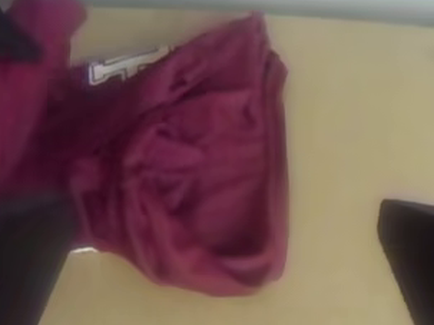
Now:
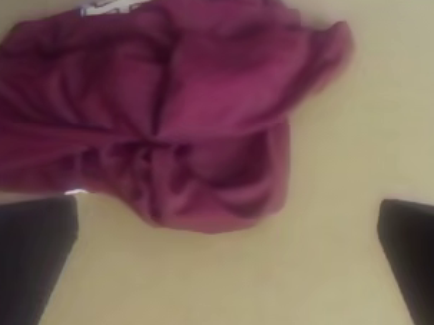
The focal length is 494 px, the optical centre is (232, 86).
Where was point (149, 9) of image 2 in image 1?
[155, 67]
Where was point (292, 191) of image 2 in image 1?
[289, 255]
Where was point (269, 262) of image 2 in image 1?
[266, 322]
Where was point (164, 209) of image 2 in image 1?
[166, 270]
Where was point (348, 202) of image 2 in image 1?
[341, 268]
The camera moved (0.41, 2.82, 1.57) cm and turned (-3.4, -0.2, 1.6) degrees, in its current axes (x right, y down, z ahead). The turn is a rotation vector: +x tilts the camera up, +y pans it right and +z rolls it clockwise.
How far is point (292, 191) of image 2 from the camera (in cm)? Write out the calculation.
Match in image 1: (289, 255)
Lens distortion: too large to triangulate
Depth ≈ 32.2 cm
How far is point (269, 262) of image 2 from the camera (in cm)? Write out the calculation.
Match in image 1: (266, 322)
Lens distortion: too large to triangulate
Depth ≈ 29.2 cm
